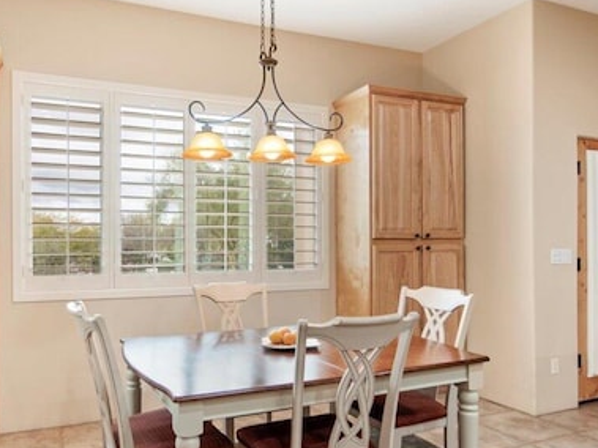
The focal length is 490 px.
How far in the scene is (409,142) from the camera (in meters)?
4.04

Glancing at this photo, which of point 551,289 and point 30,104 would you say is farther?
point 551,289

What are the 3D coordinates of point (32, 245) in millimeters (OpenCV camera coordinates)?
(-1785, 139, 3049)

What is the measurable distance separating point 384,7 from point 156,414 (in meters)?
3.30

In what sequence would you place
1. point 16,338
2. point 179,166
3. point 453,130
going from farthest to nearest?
point 453,130, point 179,166, point 16,338

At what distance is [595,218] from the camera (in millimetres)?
4219

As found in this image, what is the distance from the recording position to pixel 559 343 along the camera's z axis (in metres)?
3.97

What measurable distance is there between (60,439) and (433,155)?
345cm

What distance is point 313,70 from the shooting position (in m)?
4.27

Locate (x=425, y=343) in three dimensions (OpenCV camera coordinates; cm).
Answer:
(62, 61, 261)

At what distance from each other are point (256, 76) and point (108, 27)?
46.6 inches

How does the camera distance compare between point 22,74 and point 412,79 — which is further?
point 412,79

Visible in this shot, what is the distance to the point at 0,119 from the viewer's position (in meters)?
2.99

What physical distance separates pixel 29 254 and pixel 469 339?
3.50m

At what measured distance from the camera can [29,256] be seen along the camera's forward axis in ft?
9.96

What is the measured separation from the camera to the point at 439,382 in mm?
2189

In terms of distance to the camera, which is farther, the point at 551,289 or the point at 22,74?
the point at 551,289

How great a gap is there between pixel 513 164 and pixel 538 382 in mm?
1606

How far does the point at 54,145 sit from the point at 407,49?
3.26 meters

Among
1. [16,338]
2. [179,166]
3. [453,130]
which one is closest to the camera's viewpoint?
[16,338]

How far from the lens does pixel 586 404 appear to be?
163 inches

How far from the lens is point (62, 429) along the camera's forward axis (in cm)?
306

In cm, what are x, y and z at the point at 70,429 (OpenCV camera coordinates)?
(-155, 140, 307)
